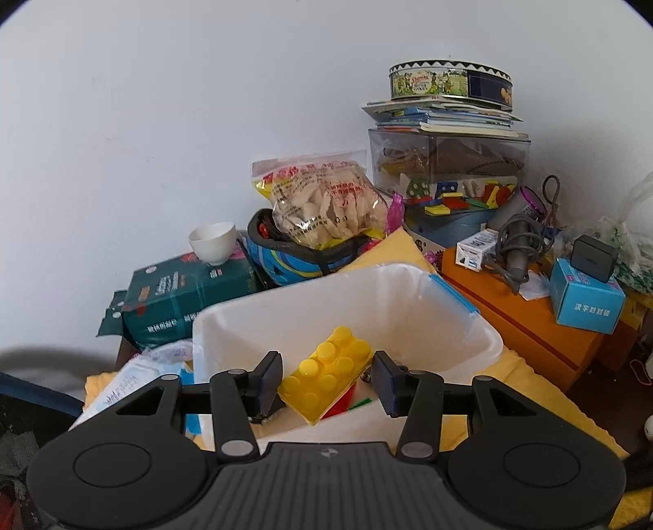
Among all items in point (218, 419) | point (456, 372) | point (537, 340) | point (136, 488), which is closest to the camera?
point (136, 488)

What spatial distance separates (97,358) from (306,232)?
668mm

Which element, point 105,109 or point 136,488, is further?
point 105,109

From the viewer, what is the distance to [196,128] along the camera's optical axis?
1.734 feet

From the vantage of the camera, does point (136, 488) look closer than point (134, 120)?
Yes

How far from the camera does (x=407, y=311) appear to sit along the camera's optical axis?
39.2 centimetres

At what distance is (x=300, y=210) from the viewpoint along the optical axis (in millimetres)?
556

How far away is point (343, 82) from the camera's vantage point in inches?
23.41

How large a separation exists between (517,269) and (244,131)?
1.904ft

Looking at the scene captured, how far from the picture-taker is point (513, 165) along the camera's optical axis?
21.56 inches

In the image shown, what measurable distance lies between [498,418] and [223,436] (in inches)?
2.77

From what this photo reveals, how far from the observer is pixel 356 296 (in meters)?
0.372

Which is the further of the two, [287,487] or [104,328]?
[104,328]

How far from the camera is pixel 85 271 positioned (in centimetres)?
54.7

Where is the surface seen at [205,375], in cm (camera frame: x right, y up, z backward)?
(-10.3, -7.4, -23.6)

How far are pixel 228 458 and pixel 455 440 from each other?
12.80 inches

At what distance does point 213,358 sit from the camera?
284 mm

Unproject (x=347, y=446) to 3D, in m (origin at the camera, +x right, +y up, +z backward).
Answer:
(0.005, -0.035, -0.062)

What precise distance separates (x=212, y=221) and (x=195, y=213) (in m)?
0.044

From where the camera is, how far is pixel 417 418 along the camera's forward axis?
73 millimetres

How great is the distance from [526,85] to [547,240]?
39.3 cm

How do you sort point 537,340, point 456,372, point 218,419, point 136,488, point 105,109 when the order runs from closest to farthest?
point 136,488 < point 218,419 < point 456,372 < point 537,340 < point 105,109

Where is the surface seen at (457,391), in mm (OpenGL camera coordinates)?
(44, -34, -91)
